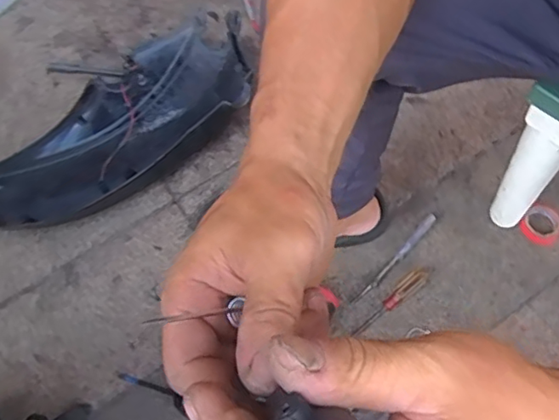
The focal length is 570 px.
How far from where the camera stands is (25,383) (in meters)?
0.732

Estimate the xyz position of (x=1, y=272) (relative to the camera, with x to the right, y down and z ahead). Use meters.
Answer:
(-0.376, 0.083, 0.793)

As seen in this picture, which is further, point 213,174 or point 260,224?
point 213,174

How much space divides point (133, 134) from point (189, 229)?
0.569 feet

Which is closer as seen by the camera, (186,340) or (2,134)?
(186,340)

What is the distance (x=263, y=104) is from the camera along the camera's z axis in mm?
281

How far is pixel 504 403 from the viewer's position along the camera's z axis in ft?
0.611

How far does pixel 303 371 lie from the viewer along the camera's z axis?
18.1cm

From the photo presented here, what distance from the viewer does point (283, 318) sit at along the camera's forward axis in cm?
21.8

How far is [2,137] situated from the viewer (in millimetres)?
884

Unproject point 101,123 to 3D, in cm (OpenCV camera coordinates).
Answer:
(-26.7, -13.0, 86.2)

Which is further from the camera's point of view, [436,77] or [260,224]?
[436,77]

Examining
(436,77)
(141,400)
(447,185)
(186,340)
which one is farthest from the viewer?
(447,185)

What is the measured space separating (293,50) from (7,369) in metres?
0.635

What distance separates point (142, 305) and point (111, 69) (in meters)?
0.388

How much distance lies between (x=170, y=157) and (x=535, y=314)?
0.525 metres

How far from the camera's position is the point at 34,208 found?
2.681 feet

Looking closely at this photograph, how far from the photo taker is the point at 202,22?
90.9cm

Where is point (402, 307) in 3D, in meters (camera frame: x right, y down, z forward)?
(0.159, 0.124, 0.730)

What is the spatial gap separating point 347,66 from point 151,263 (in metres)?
0.562

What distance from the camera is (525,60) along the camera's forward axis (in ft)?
1.389

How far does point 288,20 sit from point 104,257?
0.586 m

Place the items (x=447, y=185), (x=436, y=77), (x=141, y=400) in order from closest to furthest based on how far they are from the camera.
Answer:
1. (x=436, y=77)
2. (x=141, y=400)
3. (x=447, y=185)
